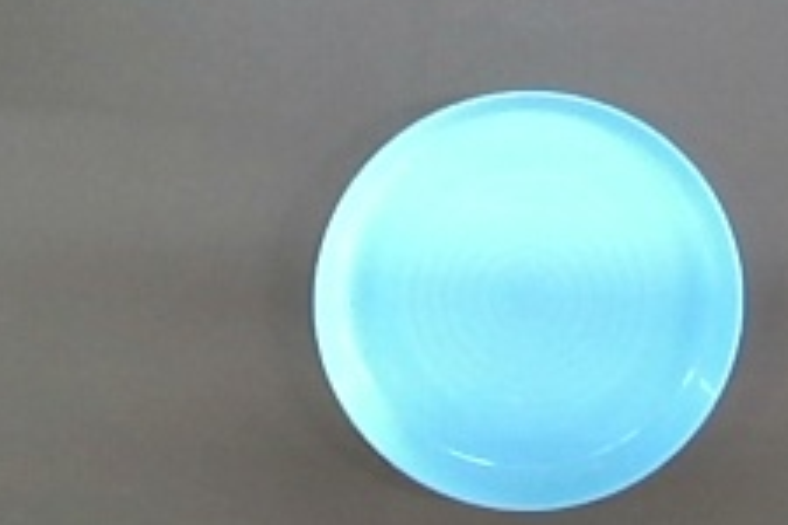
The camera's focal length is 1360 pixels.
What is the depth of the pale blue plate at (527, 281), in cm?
58.7
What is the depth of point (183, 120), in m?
0.587
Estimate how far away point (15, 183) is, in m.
0.593
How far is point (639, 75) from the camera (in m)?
0.582
